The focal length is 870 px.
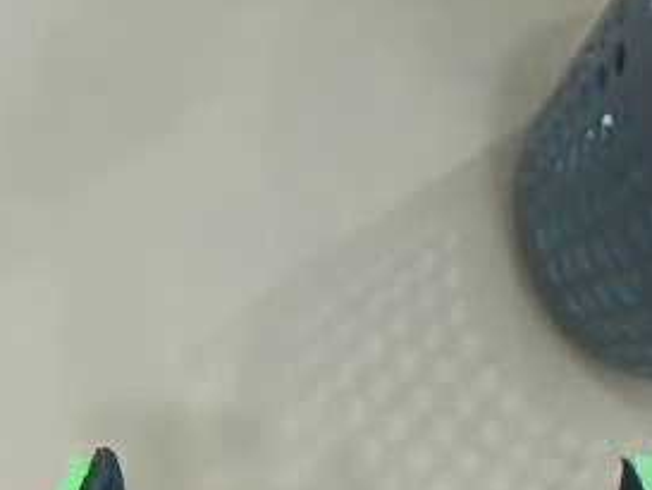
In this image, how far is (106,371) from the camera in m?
0.432

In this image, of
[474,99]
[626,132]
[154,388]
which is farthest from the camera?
[474,99]

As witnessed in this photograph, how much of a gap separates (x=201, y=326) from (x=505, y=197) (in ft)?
0.619

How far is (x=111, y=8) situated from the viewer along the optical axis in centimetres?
47.4

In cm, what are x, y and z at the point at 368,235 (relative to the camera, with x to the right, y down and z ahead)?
(2.3, -0.5, 47.3)

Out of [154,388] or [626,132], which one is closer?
[626,132]

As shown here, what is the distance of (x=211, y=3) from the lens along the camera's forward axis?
48.6cm

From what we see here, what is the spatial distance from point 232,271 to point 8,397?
5.35 inches

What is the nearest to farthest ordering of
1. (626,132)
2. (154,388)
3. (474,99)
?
(626,132) < (154,388) < (474,99)

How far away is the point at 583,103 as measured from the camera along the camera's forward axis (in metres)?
0.382

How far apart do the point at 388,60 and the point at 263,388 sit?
0.662 feet

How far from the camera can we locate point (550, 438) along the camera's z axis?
46.8cm

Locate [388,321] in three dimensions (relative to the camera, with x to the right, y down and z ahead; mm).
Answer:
(33, 41, 465)

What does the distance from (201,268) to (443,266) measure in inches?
5.23

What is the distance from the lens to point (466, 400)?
46.4 centimetres

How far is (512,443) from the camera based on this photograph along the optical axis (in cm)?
46.3

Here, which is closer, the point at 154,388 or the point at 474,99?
the point at 154,388

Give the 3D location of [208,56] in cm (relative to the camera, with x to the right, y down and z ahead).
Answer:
(-6.7, -10.6, 47.9)

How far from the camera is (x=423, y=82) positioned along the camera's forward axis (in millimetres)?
500

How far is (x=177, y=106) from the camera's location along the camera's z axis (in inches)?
18.48

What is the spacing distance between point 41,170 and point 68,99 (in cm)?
4.3

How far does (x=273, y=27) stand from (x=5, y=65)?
0.155m
